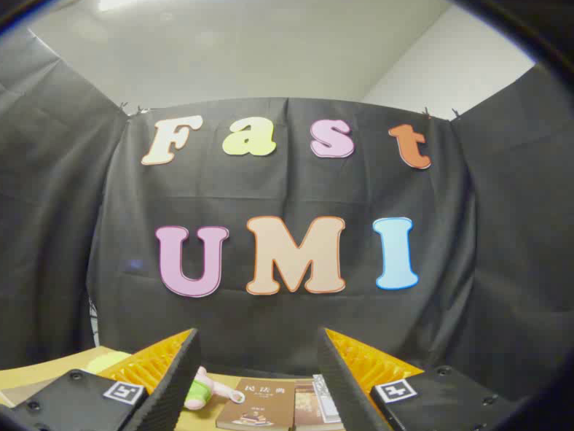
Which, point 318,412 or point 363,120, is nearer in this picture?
point 318,412

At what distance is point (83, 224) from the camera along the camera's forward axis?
792mm

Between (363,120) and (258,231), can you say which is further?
(363,120)

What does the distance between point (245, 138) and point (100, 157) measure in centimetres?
76.2

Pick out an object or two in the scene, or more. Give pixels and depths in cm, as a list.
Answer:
- soft toy (204, 390): 39.3 cm
- books (279, 405): 41.1 cm

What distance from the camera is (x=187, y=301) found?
2.722 feet

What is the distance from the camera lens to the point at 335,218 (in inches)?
36.57

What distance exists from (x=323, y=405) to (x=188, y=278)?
2.368ft

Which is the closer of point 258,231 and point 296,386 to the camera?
point 296,386

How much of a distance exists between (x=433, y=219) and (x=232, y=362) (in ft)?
3.522

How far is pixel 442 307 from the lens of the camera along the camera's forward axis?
761 millimetres

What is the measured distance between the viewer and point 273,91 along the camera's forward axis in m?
1.663

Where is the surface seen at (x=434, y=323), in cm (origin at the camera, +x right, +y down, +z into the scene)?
(61.9, 47.4, 74.2)

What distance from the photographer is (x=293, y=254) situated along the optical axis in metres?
0.883

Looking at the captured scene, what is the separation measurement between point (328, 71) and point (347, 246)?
1640 mm

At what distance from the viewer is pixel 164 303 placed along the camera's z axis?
0.818 m

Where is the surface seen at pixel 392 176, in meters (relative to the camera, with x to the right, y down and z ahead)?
(0.464, -0.203, 0.975)

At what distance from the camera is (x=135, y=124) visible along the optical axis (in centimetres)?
114.4
